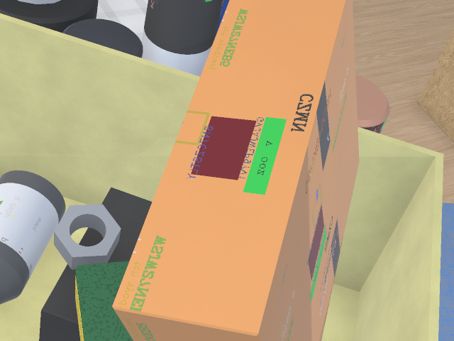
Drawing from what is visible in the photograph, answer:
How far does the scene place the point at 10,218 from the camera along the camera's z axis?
56.4 cm

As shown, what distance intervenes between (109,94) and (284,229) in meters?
0.298

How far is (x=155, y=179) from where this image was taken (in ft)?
2.055

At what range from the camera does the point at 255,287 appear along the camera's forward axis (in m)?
0.300

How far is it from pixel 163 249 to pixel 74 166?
13.32 inches

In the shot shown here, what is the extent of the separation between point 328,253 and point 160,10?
1.323ft

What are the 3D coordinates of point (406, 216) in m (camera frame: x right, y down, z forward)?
(0.136, 0.035, 0.576)

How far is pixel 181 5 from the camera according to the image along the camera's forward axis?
74.5 cm

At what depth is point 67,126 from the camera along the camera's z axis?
1.998ft

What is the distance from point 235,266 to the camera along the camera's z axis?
307 mm

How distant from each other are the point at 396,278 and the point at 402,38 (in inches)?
74.40

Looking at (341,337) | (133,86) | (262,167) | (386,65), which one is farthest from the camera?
(386,65)

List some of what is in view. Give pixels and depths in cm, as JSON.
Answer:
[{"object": "nut", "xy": [92, 221], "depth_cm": 52.5}]

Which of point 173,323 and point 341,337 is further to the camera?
point 341,337

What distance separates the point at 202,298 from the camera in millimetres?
301

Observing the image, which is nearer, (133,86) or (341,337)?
(133,86)

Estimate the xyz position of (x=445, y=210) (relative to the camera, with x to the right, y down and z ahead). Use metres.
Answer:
(0.219, 0.040, 0.762)

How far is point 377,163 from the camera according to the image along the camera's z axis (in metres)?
0.563
